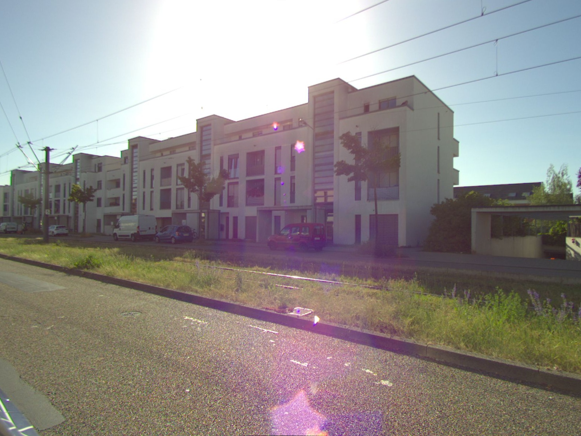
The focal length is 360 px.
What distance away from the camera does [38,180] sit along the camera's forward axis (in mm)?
70586

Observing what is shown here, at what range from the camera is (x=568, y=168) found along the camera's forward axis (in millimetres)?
50375

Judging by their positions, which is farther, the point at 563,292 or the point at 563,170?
the point at 563,170

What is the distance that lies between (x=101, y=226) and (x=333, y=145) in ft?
148

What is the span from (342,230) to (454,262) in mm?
12457

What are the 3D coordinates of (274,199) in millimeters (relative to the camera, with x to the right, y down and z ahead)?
(-1446, -1633, 33383)

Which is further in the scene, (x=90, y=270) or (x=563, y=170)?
(x=563, y=170)

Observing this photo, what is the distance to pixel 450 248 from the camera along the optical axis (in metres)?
22.0

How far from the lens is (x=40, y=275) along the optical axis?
33.4 ft

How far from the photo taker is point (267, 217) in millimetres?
30929

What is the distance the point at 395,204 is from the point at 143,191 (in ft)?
115

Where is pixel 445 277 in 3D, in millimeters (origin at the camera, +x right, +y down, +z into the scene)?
(4645, 1722, 10969)

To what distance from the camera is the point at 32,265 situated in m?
12.6

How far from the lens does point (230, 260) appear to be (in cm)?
1594

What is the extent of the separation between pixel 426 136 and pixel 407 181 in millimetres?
5611

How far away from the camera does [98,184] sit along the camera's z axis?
59.5 meters

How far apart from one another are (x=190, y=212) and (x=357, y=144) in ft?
72.4

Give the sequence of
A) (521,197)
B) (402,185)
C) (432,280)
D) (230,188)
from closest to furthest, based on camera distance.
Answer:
(432,280), (402,185), (230,188), (521,197)

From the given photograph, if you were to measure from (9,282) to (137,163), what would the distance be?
4284 cm

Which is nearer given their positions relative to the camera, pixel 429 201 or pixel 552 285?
pixel 552 285

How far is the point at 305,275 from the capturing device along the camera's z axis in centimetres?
1106

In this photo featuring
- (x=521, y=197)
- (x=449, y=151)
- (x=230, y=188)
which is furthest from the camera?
(x=521, y=197)

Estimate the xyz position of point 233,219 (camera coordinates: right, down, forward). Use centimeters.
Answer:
(-580, 14, 3690)
